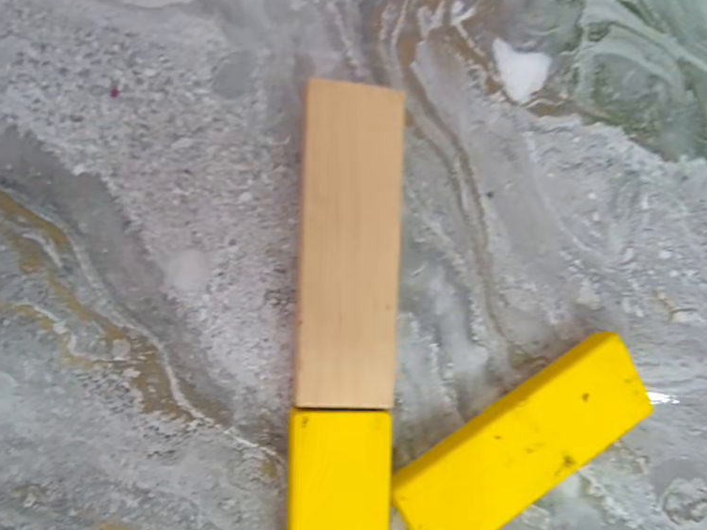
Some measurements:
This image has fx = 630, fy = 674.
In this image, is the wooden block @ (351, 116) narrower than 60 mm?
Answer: Yes.
